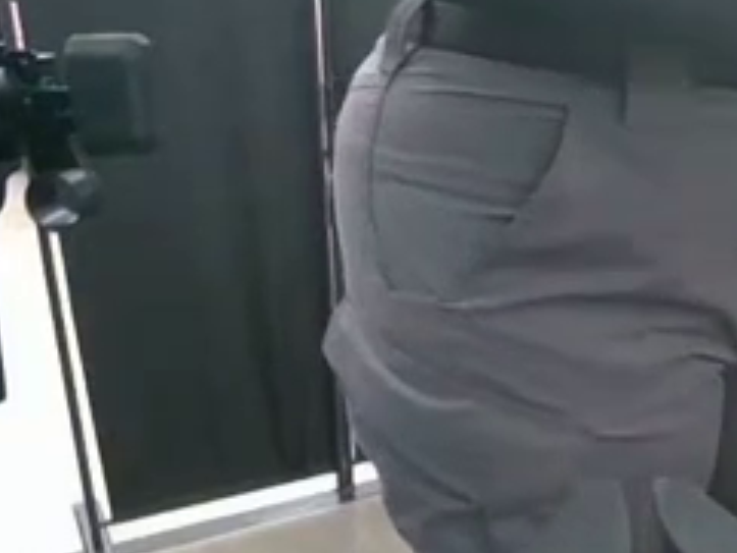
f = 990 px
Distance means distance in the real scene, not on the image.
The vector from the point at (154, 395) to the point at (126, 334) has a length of 0.4 feet.
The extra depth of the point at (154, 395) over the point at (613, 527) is 5.0 feet.
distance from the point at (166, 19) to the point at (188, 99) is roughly 0.4 feet
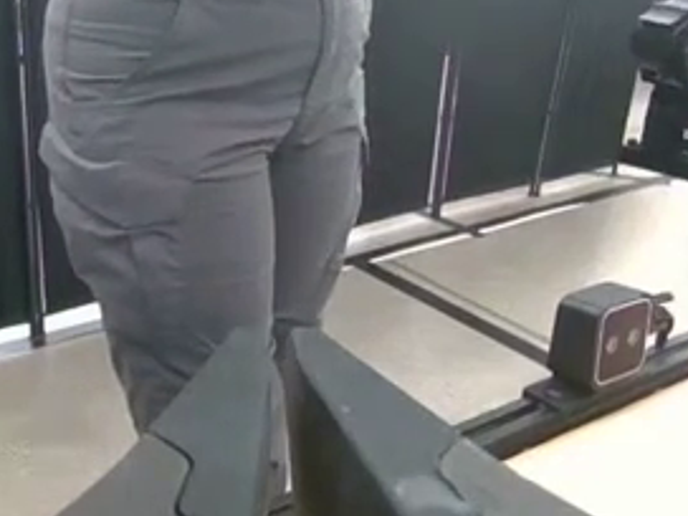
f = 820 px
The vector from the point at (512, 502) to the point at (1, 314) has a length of 5.6 feet.
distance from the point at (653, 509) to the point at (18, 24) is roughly 4.5 feet
